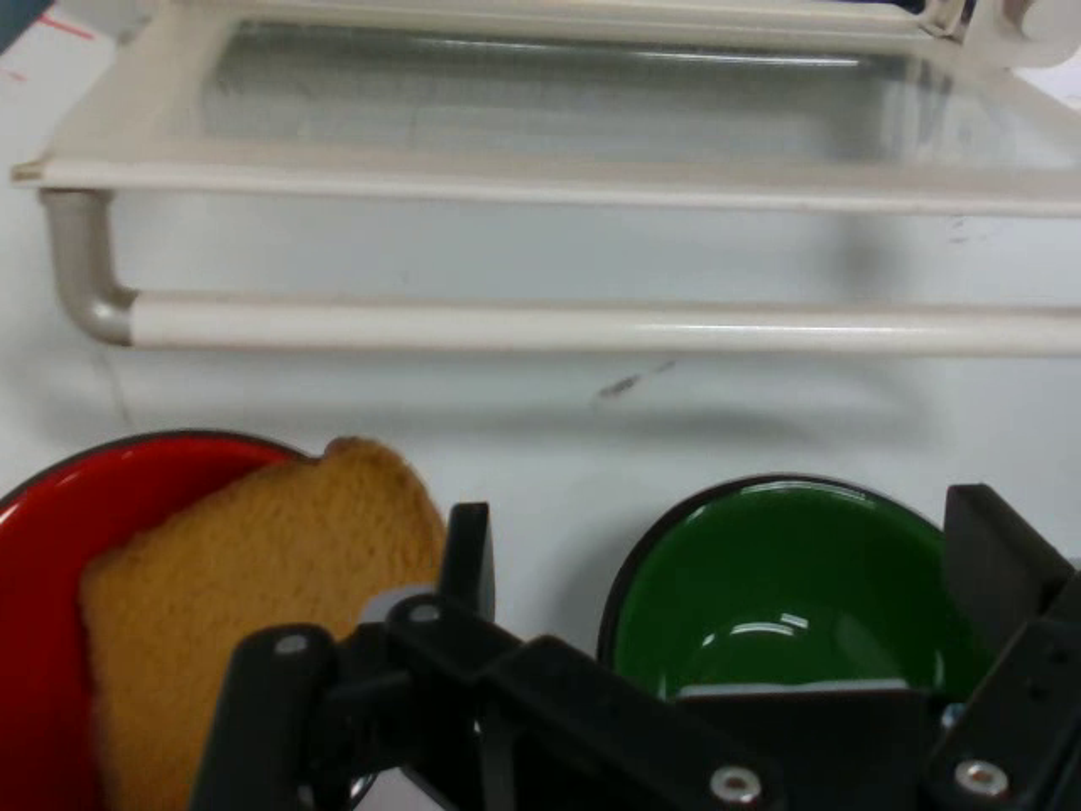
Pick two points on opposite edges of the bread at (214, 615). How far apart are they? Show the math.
Physical size ≈ 13.5 cm
Opposite edges: (96, 724), (392, 452)
Size in the image = sqrt((392 - 96)^2 + (724 - 452)^2) = 402 px
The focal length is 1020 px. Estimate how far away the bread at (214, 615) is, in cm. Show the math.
Depth = focal length * physical size / size in the image = 1020 * 13.5 / 402 = 34.3 cm
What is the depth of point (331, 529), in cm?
33.4
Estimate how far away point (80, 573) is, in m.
0.367
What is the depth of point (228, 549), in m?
0.348
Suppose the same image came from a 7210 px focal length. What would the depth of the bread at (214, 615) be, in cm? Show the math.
Depth = focal length * physical size / size in the image = 7210 * 13.5 / 402 = 242.1 cm
